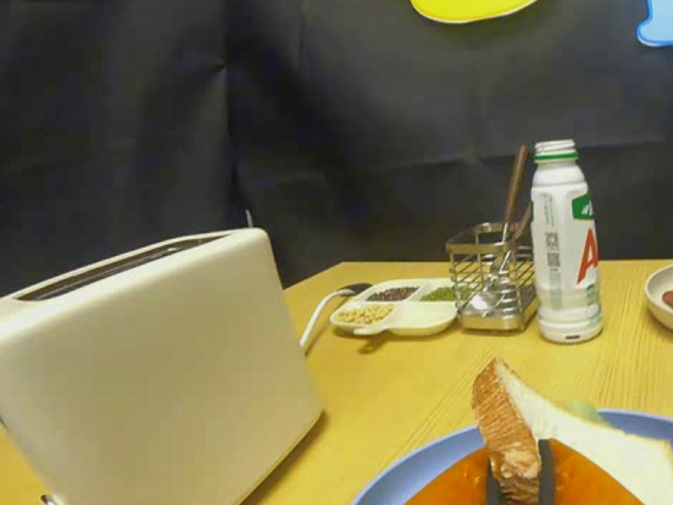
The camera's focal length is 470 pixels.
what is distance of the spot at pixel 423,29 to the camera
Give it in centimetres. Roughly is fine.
About 75 cm
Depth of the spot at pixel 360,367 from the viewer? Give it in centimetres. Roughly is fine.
About 44 cm
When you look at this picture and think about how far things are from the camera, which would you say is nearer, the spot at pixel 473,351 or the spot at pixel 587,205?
The spot at pixel 587,205
